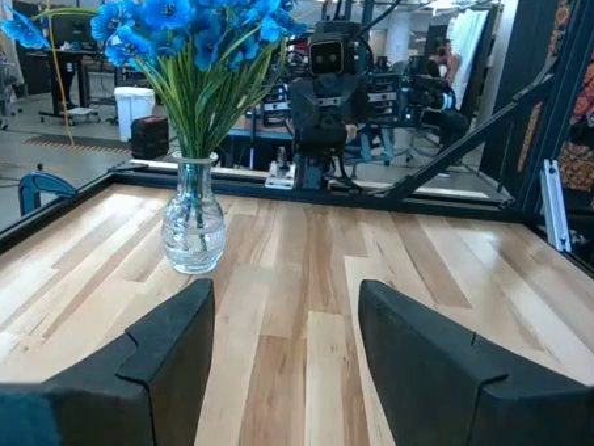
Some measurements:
What's the camera depth reading for the surface at <152, 58>? Tell me briefly.
Answer: I'd estimate 36.2 cm.
Please identify which of the surface at <171, 169> and the surface at <574, 301> is nearest the camera. Tell me briefly.
Answer: The surface at <574, 301>, by the look of it.
Camera distance of the surface at <306, 93>? Tell me briefly.
Answer: It's about 56.1 cm away.
For this image, determine the depth of the surface at <506, 184>. Tell me briefly.
Answer: The depth is 84.7 cm.
